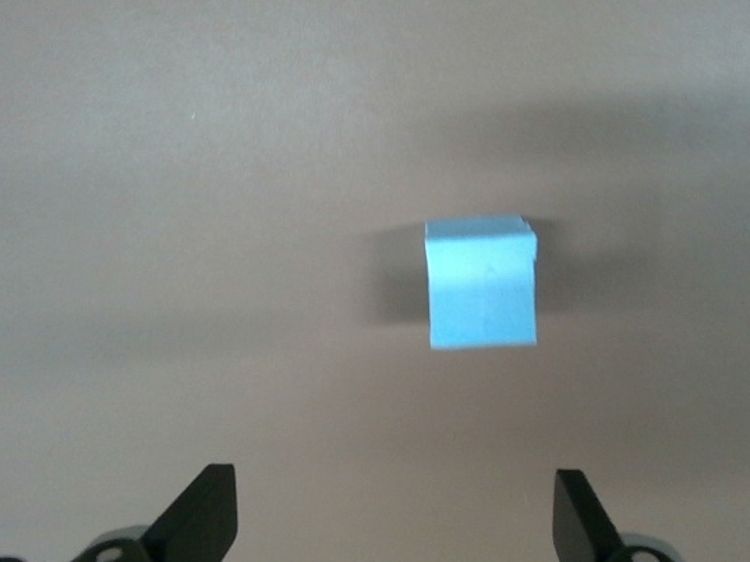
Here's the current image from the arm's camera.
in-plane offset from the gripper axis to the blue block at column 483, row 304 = 3.9 centimeters right; 4.6 centimeters up
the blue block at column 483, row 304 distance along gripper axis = 13.4 centimeters
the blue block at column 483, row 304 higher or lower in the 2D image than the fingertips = higher
